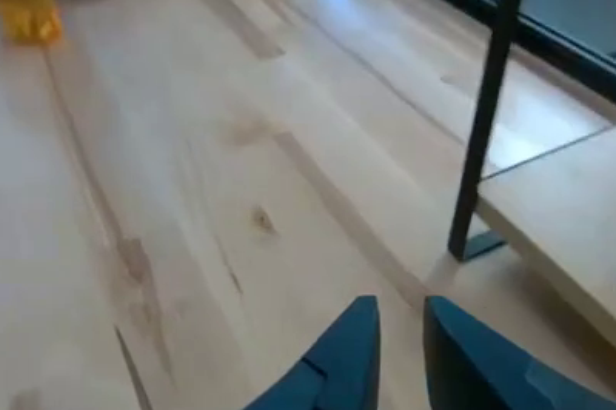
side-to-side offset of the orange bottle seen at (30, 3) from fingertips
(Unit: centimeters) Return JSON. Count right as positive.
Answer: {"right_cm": -26.7}
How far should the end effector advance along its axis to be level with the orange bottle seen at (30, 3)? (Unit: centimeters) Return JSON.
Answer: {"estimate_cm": 32.2}
